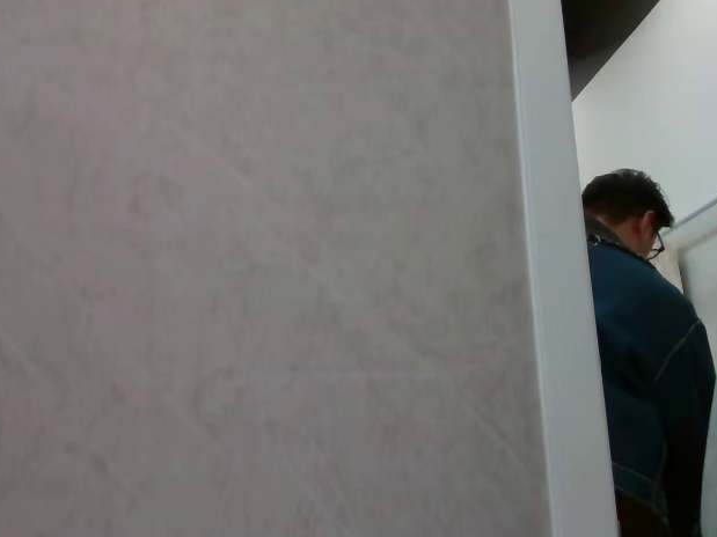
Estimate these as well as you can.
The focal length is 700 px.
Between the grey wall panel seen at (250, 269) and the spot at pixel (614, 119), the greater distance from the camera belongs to the spot at pixel (614, 119).
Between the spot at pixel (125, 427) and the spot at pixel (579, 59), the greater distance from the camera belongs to the spot at pixel (579, 59).
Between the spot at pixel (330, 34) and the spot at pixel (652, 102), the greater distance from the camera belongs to the spot at pixel (652, 102).
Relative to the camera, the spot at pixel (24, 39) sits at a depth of 27.0 inches.
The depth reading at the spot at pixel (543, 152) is 28.9 inches.
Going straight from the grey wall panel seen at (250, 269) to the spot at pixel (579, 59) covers 189.1 inches.
